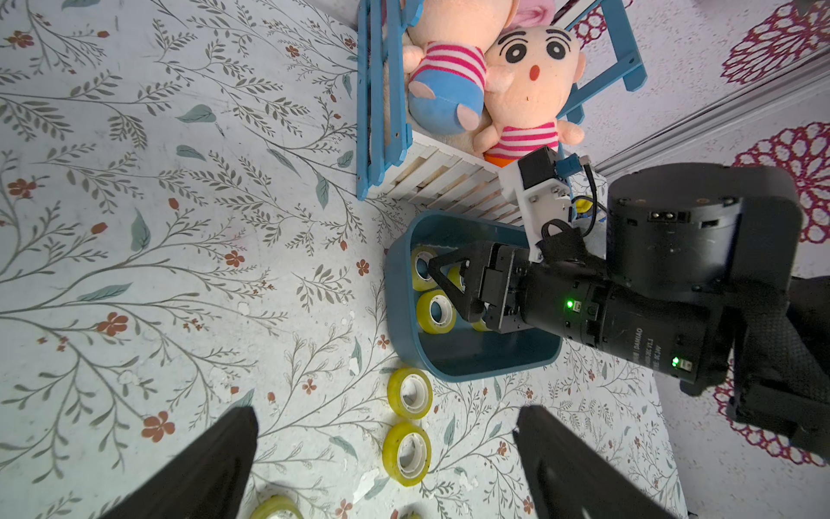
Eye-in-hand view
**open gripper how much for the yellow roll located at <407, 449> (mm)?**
~53 millimeters

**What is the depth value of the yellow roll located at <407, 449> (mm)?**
~301 millimeters

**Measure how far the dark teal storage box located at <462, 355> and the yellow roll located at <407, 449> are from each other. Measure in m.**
~0.122 meters

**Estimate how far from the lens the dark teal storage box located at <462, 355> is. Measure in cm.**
~37.0 centimeters

